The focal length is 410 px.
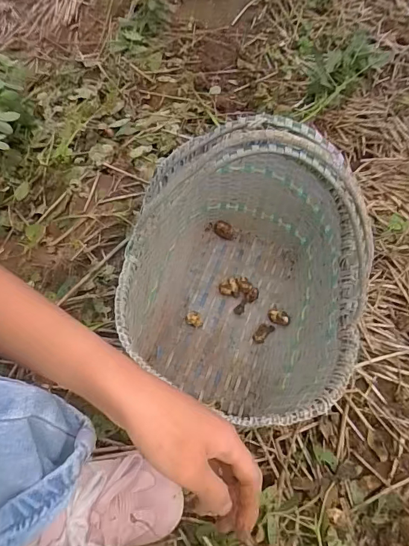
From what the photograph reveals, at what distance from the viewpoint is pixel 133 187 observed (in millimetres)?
707

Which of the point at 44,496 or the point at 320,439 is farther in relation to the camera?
the point at 320,439

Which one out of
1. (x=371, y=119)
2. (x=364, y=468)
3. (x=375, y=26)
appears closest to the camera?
(x=364, y=468)

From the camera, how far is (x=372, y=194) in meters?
0.69

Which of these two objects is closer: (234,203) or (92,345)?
(92,345)

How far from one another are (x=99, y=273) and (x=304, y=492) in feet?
1.31

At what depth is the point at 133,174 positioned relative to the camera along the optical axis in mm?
729

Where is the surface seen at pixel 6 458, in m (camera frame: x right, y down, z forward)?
(-0.114, 0.107, 0.236)

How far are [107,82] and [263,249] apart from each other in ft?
1.79

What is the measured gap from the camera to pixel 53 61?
977 mm

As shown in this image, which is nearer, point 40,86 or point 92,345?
point 92,345

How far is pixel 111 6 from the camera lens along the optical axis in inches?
38.63

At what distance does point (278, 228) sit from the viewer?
620mm

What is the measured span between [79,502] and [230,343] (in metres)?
0.26

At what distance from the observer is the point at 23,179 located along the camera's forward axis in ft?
2.55

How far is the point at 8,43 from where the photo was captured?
1061 mm

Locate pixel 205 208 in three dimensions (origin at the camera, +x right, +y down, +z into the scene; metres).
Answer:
(0.001, -0.098, 0.619)

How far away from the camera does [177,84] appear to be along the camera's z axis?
0.85 meters

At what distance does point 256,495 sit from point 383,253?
471 millimetres

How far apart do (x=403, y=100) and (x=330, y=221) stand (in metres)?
0.49

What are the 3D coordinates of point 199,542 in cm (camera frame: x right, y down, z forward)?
(-0.6, 31.1, 47.1)

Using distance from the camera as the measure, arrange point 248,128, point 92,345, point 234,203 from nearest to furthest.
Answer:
point 92,345, point 248,128, point 234,203

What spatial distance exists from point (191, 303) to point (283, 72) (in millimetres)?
582
